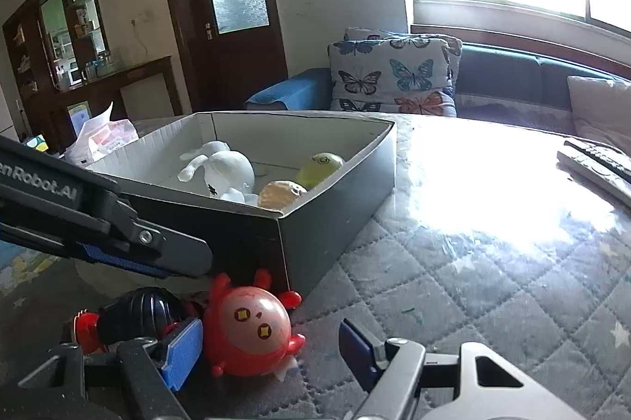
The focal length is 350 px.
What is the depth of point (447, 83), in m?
1.302
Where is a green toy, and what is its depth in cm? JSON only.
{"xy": [322, 163], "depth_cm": 27.8}
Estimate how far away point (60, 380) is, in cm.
7.1
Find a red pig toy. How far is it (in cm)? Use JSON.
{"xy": [248, 335], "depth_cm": 16.1}
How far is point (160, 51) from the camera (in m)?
2.296
